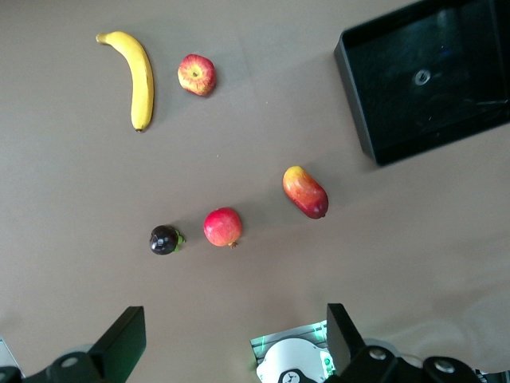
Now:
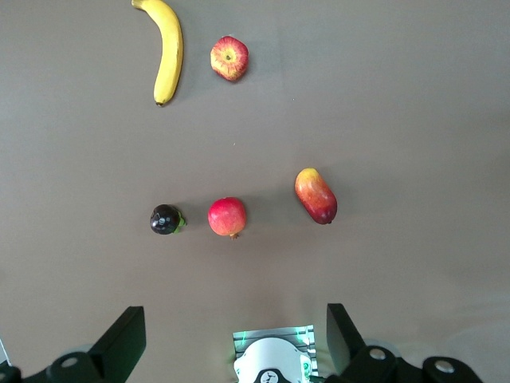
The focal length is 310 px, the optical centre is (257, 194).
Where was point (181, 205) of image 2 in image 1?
[177, 223]
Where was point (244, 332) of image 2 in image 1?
[261, 337]
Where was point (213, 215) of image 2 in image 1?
[208, 228]
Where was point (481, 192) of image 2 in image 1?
[469, 160]
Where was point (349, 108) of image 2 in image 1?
[322, 102]
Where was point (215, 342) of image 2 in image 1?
[234, 352]
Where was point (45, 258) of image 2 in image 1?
[57, 297]
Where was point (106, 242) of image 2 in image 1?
[112, 272]
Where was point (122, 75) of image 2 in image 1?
[99, 109]
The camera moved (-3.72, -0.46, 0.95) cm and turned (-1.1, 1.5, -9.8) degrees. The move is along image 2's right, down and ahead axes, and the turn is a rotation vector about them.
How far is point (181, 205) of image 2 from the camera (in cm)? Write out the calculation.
In image 1: (177, 223)
Lens distortion: small
Without the rotation = (177, 223) rotated by (1.1, -1.5, 9.8) degrees = (165, 202)
Shift in x = 165 − 181 = -16 px
Pixels from centre = 165 − 257 = -92 px
Depth = (focal length × move right − pixels from centre × move ahead) / shift = (310 × (-3.72) − (-92) × 0.95) / (-16) = (-1153.2 − (-87.4)) / (-16) = -1065.8 / (-16) = 66.6 cm
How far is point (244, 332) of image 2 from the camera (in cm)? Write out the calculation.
In image 1: (261, 337)
Lens distortion: small
Without the rotation = (261, 337) rotated by (1.1, -1.5, 9.8) degrees = (229, 328)
Shift in x = 229 − 244 = -15 px
Pixels from centre = 229 − 257 = -28 px
Depth = (focal length × move right − pixels from centre × move ahead) / shift = (310 × (-3.72) − (-28) × 0.95) / (-15) = (-1153.2 − (-26.6)) / (-15) = -1126.6 / (-15) = 75.1 cm
